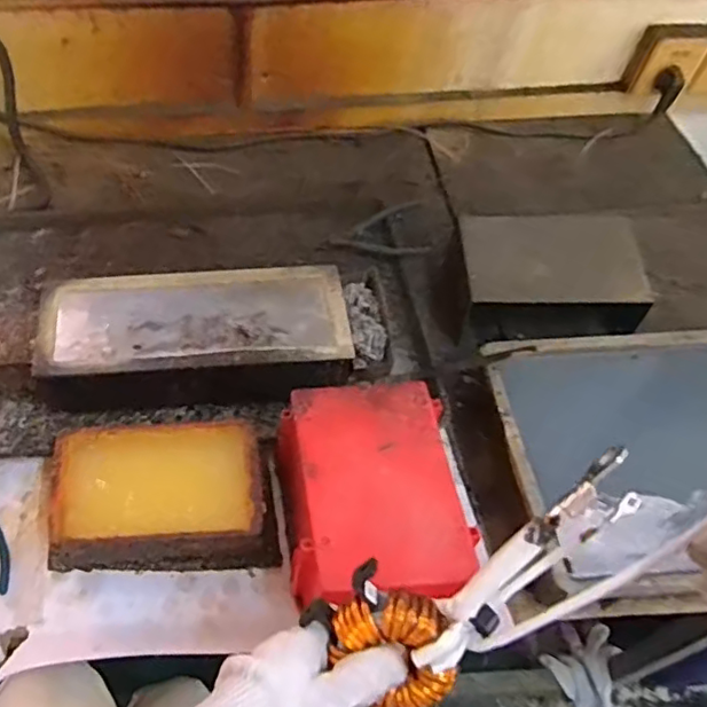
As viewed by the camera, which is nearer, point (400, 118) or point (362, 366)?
point (362, 366)

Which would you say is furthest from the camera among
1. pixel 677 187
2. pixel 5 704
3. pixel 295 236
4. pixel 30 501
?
pixel 677 187

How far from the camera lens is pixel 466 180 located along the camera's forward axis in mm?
1131

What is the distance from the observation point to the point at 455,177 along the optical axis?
44.52 inches

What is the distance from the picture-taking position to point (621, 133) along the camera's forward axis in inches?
48.27

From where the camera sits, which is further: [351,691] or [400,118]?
[400,118]

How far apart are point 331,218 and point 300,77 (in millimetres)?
266

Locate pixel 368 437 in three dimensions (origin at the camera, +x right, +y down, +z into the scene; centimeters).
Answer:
(0.9, 8.1, 63.1)

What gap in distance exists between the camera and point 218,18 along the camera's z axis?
102.7 cm

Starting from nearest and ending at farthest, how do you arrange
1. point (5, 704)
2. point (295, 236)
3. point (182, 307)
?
point (5, 704)
point (182, 307)
point (295, 236)

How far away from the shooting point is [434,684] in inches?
16.00

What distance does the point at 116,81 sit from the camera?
1056 millimetres

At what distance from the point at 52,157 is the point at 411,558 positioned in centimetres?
88.3

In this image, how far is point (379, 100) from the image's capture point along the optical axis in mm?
1174

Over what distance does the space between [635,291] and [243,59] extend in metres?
0.66

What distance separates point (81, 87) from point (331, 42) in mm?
389

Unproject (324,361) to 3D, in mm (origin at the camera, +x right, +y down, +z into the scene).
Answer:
(-36, 13, 724)

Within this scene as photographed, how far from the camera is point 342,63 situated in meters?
1.12

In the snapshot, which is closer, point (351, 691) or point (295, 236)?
point (351, 691)

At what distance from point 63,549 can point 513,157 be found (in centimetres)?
93.7

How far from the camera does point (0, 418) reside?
0.71 m

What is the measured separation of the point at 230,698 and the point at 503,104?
3.547ft

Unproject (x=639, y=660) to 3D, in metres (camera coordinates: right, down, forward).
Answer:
(0.484, 0.540, 1.202)
